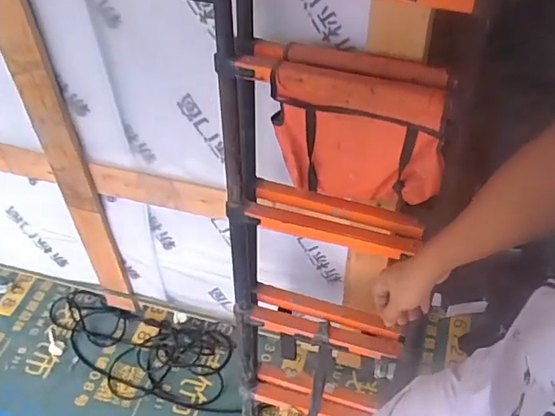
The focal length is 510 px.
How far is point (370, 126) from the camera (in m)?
0.868
